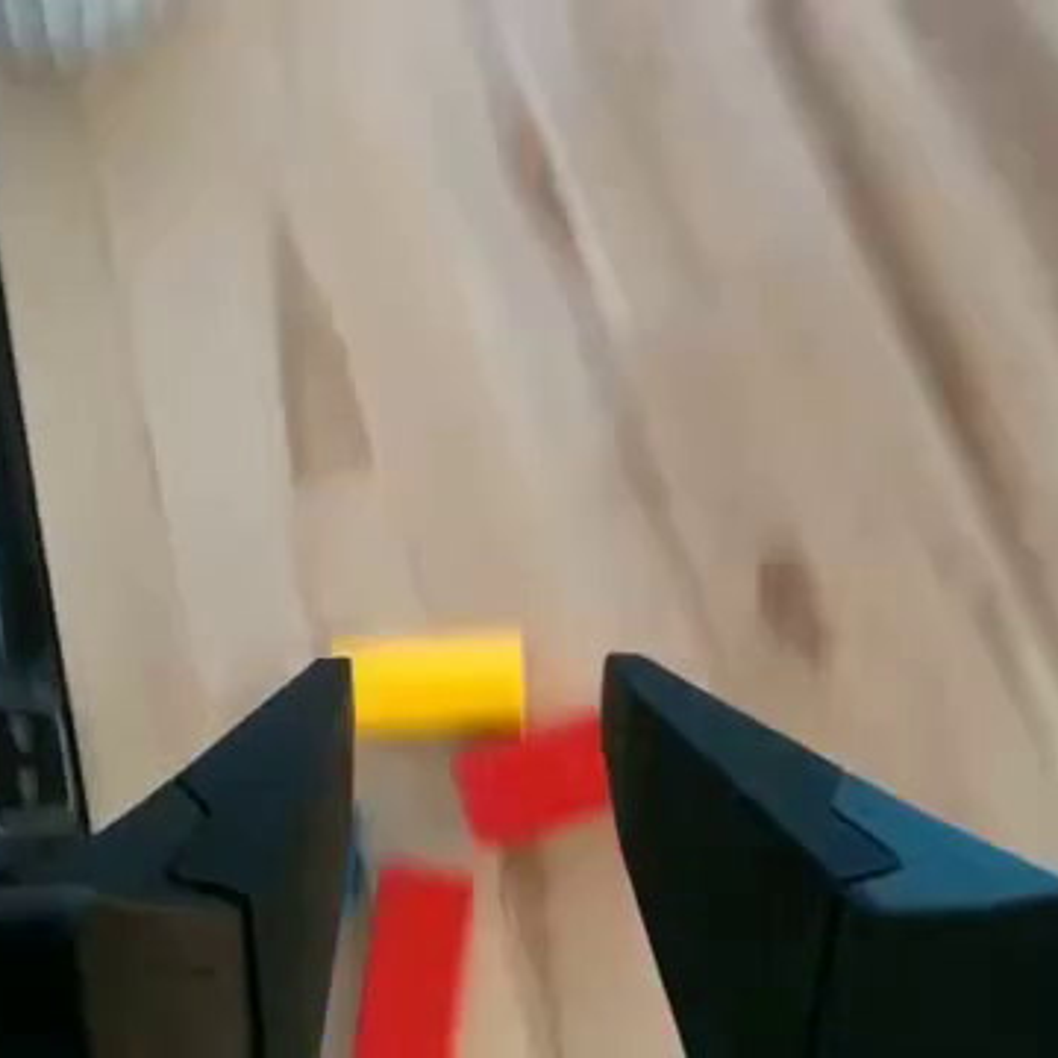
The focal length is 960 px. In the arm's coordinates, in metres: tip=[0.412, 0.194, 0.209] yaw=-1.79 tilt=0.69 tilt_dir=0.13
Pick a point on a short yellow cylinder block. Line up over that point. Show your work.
Short yellow cylinder block: pixel (433, 680)
Where the gripper would land: (608, 766)
Gap right in the image ≈ -0.050 m
Gap up in the image ≈ 0.026 m
Image right, in the arm's axes = (cos(yaw), sin(yaw)) = (cos(-1.79), sin(-1.79)) = (-0.217, -0.976)
Image up, in the arm's axes = (-sin(yaw), cos(yaw)) = (0.976, -0.217)
Move = gap right × image right + gap up × image up = -0.050 × (-0.217, -0.976) + 0.026 × (0.976, -0.217) = (0.036, 0.043) m
Goal = tip + move = (0.412, 0.194) + (0.036, 0.043) = (0.448, 0.237) m
Distance to move = √(0.036² + 0.043²) = 0.056 m
Lined up already (within 0.02 m)? 0.056 ≥ 0.02, so no
